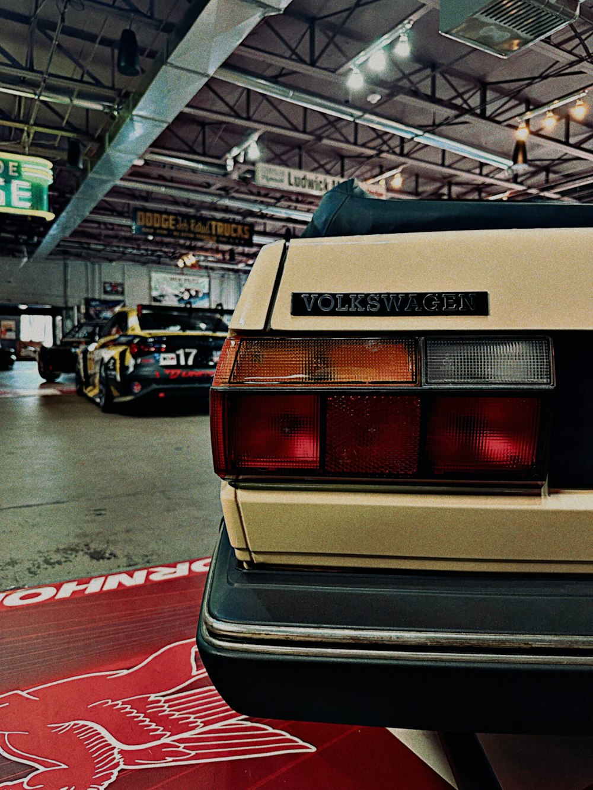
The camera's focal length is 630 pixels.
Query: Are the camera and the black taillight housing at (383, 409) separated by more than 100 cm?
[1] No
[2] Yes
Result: [1] No
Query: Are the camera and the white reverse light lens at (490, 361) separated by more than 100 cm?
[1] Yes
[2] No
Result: [2] No
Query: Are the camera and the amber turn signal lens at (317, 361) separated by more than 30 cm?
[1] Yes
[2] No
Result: [1] Yes
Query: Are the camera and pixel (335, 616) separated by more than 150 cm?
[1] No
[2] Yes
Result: [1] No
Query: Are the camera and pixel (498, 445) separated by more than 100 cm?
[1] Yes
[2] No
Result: [2] No
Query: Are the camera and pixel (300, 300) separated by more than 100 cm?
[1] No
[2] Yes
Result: [1] No
